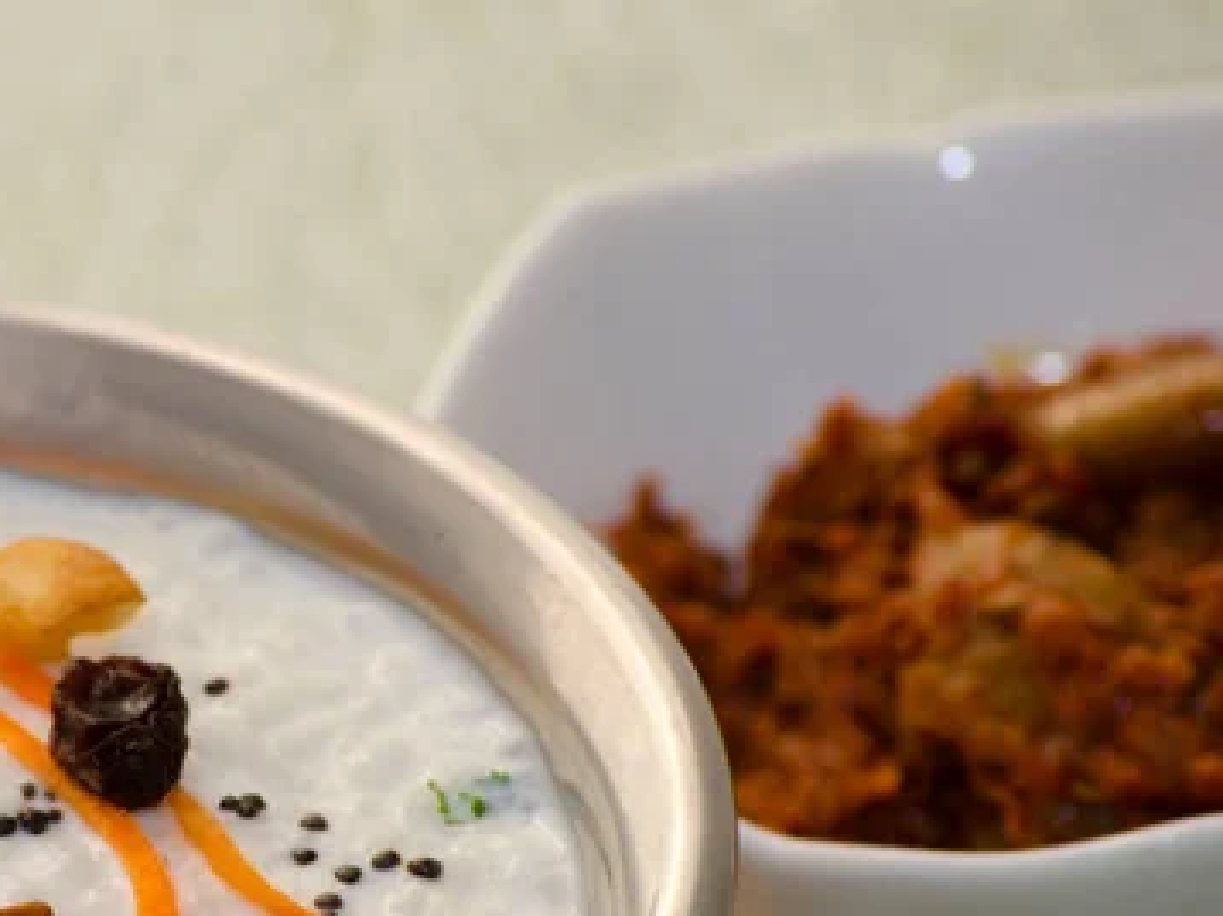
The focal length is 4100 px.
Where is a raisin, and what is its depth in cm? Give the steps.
Position in the image: (121, 729)
Opposite edges: (90, 661), (155, 801)
Apparent span = sqrt((155 - 90)^2 + (801 - 661)^2) = 154 px
Real span ≈ 1.1 cm
Depth = focal length * real span / apparent span = 4100 * 1.1 / 154 = 29.3 cm
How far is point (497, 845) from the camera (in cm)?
28.7
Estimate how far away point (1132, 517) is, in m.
0.376
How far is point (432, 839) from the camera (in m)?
0.287
